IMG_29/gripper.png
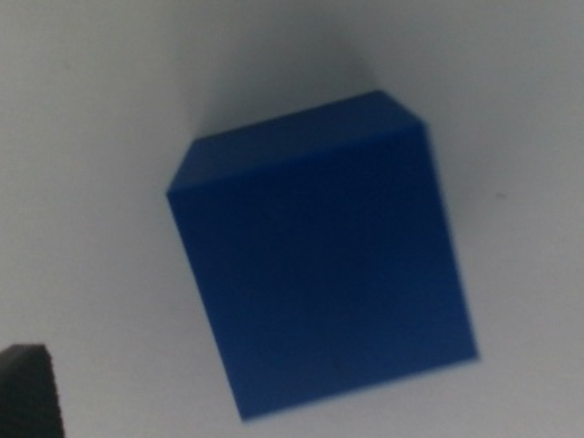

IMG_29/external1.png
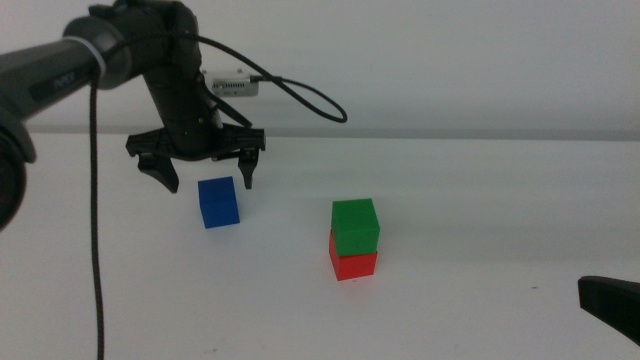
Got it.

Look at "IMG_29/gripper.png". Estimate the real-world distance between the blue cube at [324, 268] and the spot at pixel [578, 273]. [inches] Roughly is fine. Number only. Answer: 4
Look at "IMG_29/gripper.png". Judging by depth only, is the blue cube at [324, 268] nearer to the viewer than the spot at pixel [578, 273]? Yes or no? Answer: Yes
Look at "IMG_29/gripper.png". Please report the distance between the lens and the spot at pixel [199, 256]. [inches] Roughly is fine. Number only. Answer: 5
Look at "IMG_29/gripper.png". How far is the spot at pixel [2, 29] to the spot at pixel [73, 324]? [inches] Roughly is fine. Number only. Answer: 3
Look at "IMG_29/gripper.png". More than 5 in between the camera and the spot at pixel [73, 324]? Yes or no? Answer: Yes
